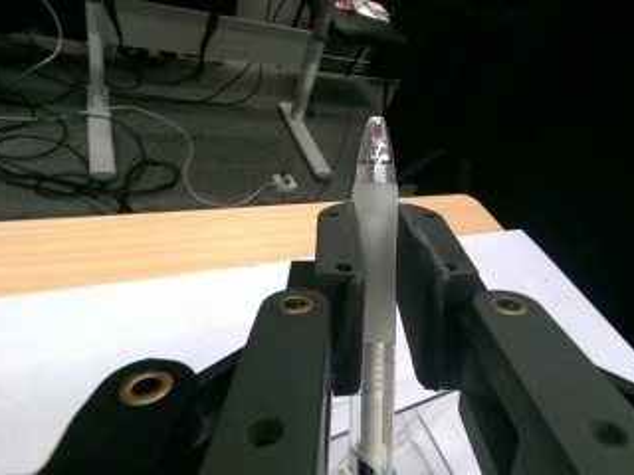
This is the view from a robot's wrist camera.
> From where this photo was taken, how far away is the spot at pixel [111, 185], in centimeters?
about 130 centimeters
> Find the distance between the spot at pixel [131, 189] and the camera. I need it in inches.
about 51 inches
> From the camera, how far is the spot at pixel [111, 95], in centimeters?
about 160 centimeters
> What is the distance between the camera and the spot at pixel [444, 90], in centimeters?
about 124 centimeters
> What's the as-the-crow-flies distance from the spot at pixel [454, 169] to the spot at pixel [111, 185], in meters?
about 1.07 meters
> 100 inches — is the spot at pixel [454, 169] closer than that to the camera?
yes
